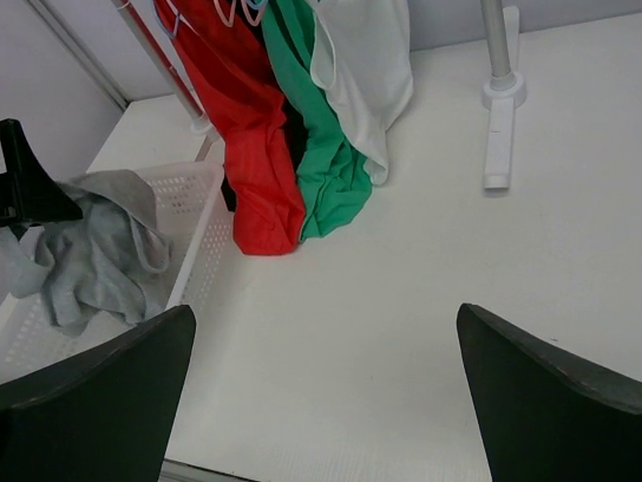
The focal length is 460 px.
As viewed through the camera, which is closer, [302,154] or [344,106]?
[344,106]

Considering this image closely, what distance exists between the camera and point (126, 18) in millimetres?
699

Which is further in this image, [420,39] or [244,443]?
[420,39]

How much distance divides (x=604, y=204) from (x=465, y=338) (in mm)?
467

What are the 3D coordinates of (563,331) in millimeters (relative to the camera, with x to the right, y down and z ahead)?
(242, 90, 450)

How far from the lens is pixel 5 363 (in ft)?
1.914

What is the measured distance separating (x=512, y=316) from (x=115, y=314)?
19.25 inches

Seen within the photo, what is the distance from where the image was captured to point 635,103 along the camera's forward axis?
581 mm

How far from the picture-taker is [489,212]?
56.3cm

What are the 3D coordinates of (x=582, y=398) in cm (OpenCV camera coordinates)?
(4.4, 2.7, 7.6)

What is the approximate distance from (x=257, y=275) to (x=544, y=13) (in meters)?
0.608

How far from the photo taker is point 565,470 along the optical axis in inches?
3.19

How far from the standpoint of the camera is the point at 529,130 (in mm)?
616

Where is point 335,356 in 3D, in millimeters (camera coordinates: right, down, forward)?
(17, 132, 522)

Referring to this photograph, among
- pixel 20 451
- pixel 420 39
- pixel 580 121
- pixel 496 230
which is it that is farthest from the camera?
pixel 420 39

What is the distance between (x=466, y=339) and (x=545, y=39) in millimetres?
729

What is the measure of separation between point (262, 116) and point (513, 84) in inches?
13.82

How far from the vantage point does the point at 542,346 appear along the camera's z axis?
0.103 metres

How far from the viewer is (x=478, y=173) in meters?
0.604

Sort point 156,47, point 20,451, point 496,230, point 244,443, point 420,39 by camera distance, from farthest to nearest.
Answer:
point 420,39
point 156,47
point 496,230
point 244,443
point 20,451

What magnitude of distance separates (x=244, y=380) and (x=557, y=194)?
1.426ft

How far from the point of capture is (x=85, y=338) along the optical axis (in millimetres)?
665

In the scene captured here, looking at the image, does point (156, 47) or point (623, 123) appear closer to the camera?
point (623, 123)
